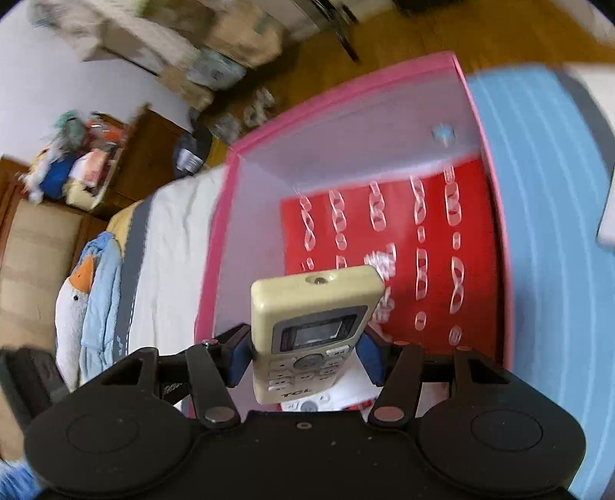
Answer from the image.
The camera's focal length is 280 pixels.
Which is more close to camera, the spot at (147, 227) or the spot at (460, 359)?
spot at (460, 359)
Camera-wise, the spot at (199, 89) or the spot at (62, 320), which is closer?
spot at (62, 320)
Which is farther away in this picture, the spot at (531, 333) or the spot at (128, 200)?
spot at (128, 200)
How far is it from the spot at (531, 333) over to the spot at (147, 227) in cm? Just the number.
70.6
